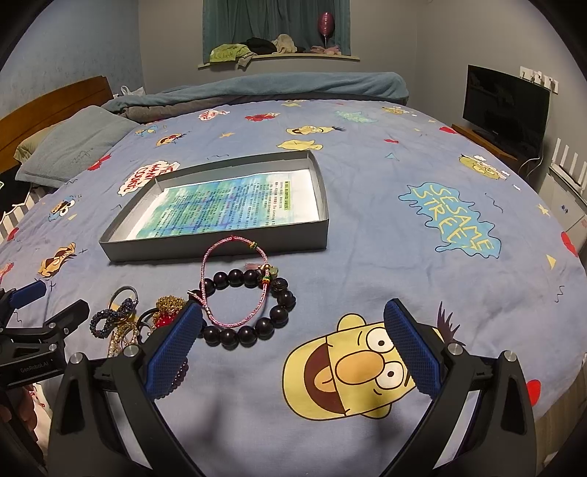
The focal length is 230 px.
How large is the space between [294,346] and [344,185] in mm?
240

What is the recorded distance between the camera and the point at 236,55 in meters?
1.564

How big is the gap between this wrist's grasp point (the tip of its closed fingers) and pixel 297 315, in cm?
5.3

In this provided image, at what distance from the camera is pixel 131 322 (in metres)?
0.178

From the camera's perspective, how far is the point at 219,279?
0.198 m

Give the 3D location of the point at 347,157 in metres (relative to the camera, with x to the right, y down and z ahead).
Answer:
(0.107, -0.157, 0.401)

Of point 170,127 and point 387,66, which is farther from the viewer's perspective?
point 387,66

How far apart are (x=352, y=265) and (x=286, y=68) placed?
2329 millimetres

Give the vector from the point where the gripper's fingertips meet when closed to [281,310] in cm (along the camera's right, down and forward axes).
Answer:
(-0.9, 1.8, 4.0)

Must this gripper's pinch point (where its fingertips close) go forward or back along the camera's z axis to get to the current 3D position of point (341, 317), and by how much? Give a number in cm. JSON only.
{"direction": "forward", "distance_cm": 4.3}

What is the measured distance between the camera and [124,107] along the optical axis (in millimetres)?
914

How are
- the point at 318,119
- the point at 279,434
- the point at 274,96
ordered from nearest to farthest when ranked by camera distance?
the point at 279,434 < the point at 318,119 < the point at 274,96

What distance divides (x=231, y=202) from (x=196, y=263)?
116 mm

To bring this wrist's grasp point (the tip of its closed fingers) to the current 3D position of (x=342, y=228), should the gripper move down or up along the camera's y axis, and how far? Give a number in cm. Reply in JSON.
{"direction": "up", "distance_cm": 5.1}

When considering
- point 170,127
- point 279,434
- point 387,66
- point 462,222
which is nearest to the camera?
point 279,434

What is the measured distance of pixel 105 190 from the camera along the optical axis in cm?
41.0

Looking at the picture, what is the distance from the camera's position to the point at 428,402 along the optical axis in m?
0.114

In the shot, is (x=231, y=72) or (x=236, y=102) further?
(x=231, y=72)

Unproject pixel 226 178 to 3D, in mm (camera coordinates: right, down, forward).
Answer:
(-111, -107, 367)

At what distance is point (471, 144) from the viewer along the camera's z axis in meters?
0.514

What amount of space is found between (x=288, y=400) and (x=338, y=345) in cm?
5.7

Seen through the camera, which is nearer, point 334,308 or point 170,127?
point 334,308

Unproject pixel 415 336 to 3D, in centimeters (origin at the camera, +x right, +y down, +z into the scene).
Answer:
(4.9, 3.8, 7.4)

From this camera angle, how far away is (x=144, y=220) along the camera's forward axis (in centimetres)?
30.5

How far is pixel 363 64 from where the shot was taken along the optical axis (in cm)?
170.2

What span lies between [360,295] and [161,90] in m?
2.680
